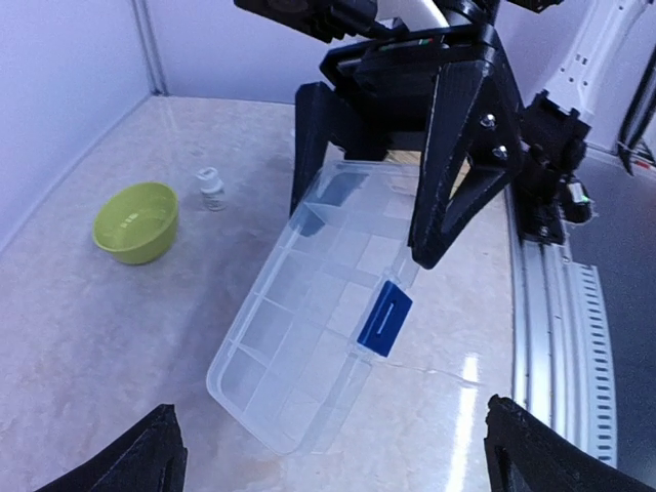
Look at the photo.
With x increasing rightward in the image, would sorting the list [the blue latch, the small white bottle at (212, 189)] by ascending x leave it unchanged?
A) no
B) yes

A

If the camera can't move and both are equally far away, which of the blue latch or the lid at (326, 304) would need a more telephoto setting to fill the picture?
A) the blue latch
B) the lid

A

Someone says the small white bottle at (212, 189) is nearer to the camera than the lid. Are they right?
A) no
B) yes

A

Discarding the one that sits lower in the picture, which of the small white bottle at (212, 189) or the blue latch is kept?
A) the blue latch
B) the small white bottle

B

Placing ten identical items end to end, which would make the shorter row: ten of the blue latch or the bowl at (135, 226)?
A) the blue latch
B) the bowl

A

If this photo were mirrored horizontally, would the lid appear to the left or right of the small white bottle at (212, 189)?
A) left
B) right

A

